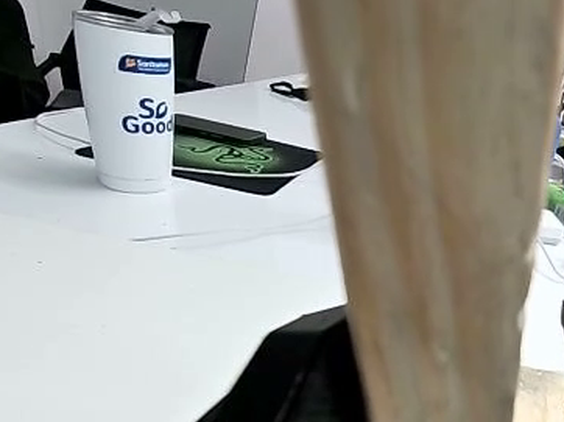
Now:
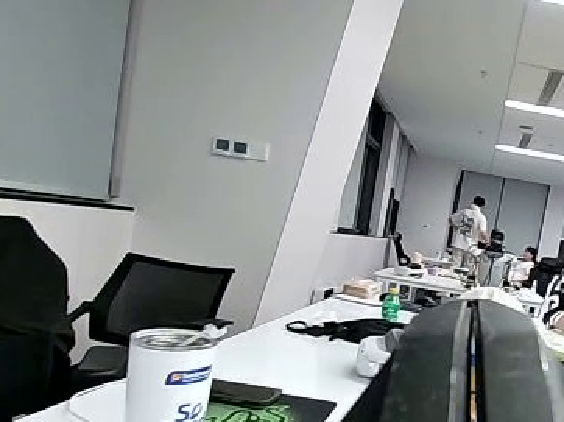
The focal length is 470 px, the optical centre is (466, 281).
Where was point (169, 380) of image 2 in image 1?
[122, 65]
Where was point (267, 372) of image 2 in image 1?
[251, 121]
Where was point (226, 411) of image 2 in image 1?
[205, 145]
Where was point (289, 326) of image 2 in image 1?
[273, 87]
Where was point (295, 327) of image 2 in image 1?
[280, 89]
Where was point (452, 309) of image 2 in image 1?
moved
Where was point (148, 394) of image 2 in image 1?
[102, 80]
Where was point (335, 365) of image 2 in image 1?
hidden
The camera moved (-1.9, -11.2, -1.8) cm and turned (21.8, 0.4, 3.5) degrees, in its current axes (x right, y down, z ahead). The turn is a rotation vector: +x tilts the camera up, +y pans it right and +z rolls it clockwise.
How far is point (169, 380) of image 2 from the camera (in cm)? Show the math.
Match in image 1: (122, 65)
Lens distortion: small
Corrected for the turn = (122, 65) rotated by (-21.8, -0.4, -3.5) degrees = (140, 276)
Parallax in y = 276 - 380 = -104 px
Pixels from centre = 276 - 281 = -5 px
Depth = (focal length * move down - pixels from centre * move ahead) / parallax = (470 * (-11.2) - (-5) * (-1.8)) / (-104) = (-5264 - 9) / (-104) = -5273 / (-104) = 50.7 cm
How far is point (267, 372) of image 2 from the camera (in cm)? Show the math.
Match in image 1: (251, 121)
Lens distortion: small
Corrected for the turn = (251, 121) rotated by (-21.8, -0.4, -3.5) degrees = (254, 318)
Parallax in y = 318 - 372 = -54 px
Pixels from centre = 318 - 281 = 37 px
Depth = (focal length * move down - pixels from centre * move ahead) / parallax = (470 * (-11.2) - 37 * (-1.8)) / (-54) = (-5264 - (-66.6)) / (-54) = -5197.4 / (-54) = 96.2 cm
